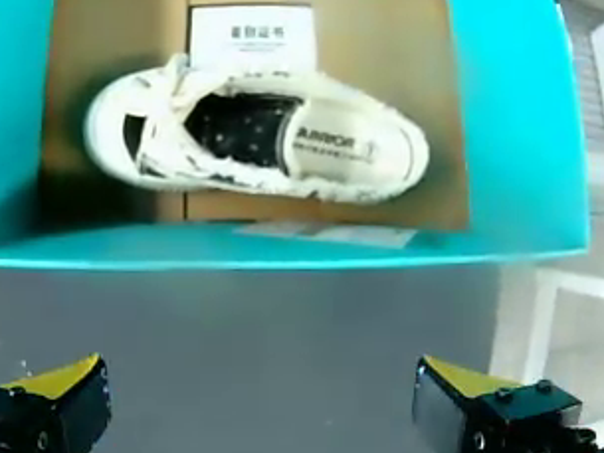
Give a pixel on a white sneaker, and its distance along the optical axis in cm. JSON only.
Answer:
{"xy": [254, 129], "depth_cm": 27.1}

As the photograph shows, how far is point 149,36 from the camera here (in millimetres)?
331

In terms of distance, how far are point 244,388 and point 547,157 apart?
0.307 m

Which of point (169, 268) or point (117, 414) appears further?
point (117, 414)

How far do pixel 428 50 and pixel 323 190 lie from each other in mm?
192

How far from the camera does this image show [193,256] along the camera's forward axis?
200 millimetres

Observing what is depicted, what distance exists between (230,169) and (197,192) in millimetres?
108

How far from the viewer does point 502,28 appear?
0.276 m

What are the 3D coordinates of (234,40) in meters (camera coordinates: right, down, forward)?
(-0.057, -0.164, 0.340)

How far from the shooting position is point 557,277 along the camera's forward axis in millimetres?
544

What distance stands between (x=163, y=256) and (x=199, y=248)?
1.9 cm

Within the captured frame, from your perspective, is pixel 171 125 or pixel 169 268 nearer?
pixel 169 268

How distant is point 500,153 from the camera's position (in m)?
0.306

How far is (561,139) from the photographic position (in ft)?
0.764

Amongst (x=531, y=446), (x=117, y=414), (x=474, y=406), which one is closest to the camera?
(x=531, y=446)

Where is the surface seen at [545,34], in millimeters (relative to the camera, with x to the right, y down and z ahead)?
(169, -129, 229)

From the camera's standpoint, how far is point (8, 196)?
269 millimetres

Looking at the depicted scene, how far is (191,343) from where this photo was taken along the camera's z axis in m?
0.345
